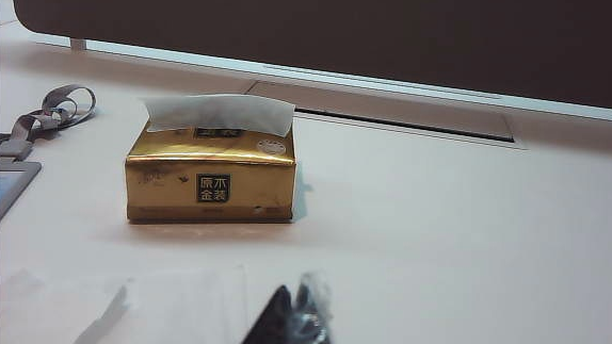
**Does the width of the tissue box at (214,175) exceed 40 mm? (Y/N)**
Y

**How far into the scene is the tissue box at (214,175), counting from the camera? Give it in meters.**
approximately 0.396 m

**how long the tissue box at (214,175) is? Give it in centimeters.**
approximately 13.2 cm

